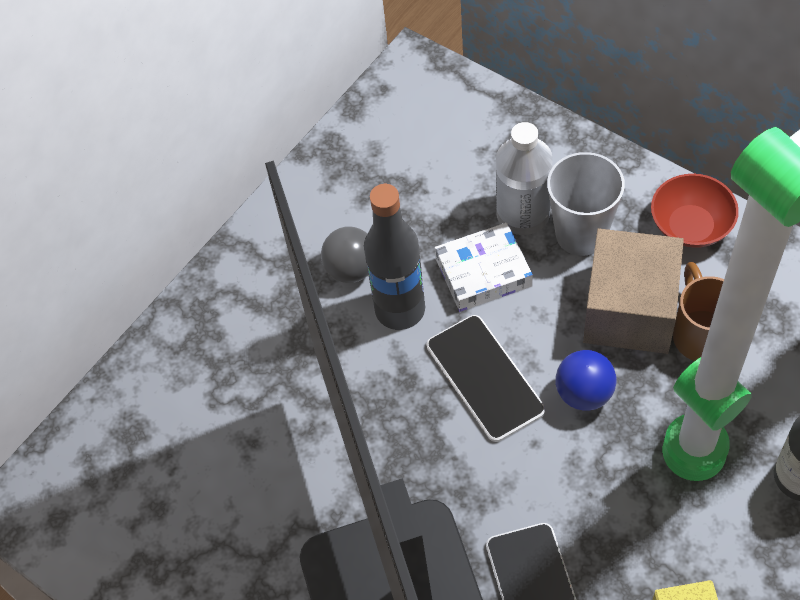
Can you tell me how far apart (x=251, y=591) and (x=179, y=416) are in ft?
0.746

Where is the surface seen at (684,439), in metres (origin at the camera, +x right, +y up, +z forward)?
(0.299, -0.146, 1.382)

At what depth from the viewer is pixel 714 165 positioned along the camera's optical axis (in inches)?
71.89

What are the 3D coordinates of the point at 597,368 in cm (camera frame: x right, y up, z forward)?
(21.3, -7.4, 142.2)

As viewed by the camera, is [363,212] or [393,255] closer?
[393,255]

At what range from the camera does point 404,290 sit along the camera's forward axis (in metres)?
1.464

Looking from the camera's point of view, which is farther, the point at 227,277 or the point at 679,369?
the point at 227,277

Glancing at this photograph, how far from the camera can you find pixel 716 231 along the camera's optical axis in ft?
5.140

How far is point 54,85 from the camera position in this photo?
1307mm

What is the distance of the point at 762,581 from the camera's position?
1.358m

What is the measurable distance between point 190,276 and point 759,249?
0.768 meters

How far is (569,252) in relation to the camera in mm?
1573

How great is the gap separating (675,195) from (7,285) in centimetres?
78.1

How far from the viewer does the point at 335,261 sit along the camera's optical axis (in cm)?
152.7

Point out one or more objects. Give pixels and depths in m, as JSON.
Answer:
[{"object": "phone", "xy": [485, 378], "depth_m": 1.489}, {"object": "ball", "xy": [345, 255], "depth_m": 1.523}]

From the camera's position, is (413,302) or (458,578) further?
(413,302)

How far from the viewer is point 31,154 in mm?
1331

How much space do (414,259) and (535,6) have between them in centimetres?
54.7
